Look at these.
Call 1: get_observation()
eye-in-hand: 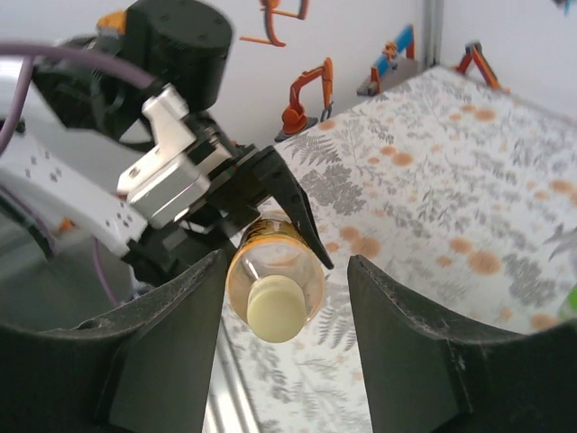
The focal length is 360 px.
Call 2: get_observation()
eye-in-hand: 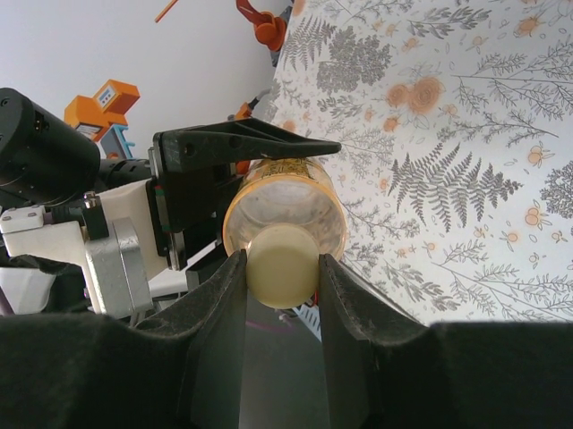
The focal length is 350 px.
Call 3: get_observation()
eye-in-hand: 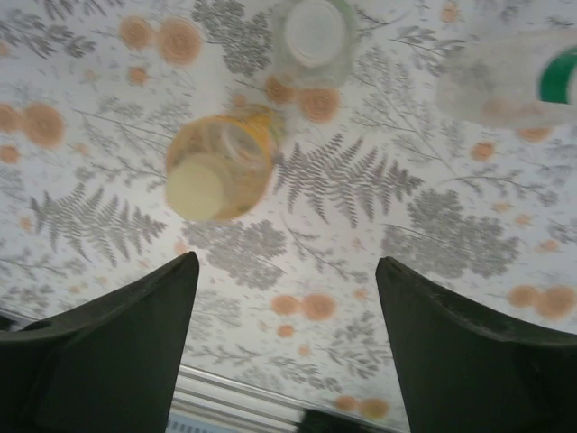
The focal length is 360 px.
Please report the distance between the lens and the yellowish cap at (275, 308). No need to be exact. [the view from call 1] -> The yellowish cap at (275, 308) lies at roughly 17 centimeters from the camera.
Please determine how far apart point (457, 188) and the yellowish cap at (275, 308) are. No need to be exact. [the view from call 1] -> distance from point (457, 188) to the yellowish cap at (275, 308) is roughly 54 centimeters
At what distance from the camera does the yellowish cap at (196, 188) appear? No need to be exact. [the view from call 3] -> The yellowish cap at (196, 188) appears at a camera distance of 17 centimeters.
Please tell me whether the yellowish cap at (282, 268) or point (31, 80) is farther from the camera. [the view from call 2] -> Of the yellowish cap at (282, 268) and point (31, 80), the one sitting further away is point (31, 80).
